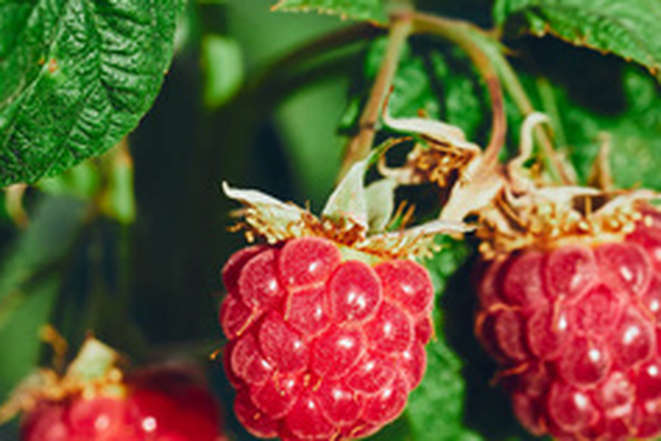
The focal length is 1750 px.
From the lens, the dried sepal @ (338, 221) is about 14.7cm away.
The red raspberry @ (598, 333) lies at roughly 15.2cm from the camera.
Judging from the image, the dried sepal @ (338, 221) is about 1.9cm long.
